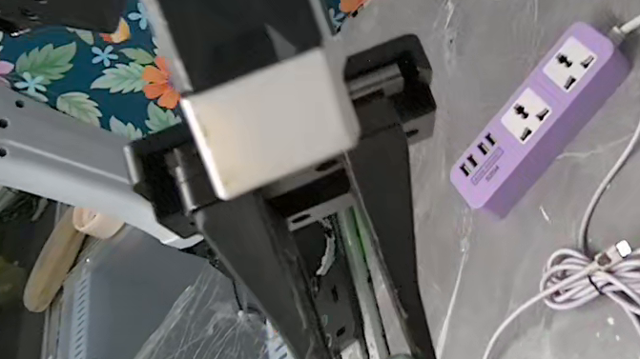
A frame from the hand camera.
<question>Looking at the purple power strip, how wide is it?</question>
<answer>It's about 0.056 m across.</answer>
<question>i need the depth for the purple power strip</question>
<answer>Around 0.491 m.</answer>
<question>What's the biggest dimension of the purple power strip?</question>
<answer>Somewhere around 0.158 m.</answer>
